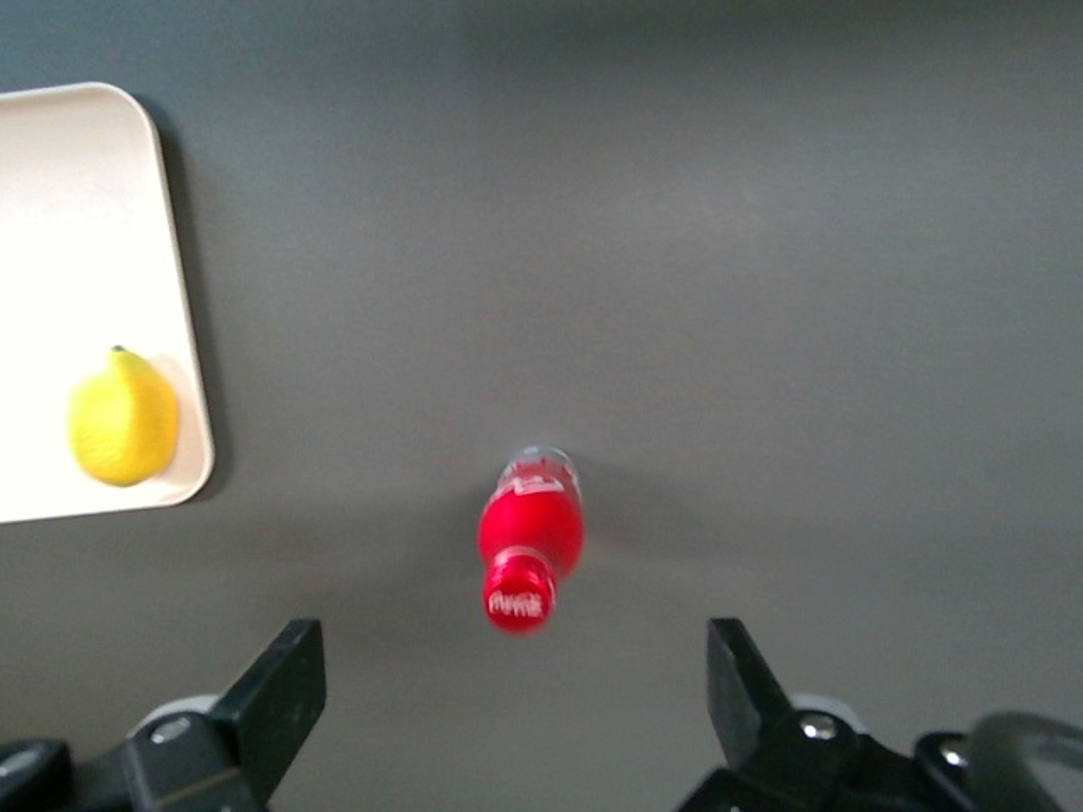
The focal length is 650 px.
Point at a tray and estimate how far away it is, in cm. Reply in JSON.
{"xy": [92, 278], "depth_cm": 40.6}
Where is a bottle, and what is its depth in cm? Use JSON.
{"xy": [532, 516], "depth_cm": 28.0}
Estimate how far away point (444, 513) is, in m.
0.42
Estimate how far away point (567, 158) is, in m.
0.39
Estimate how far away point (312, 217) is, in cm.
40.1
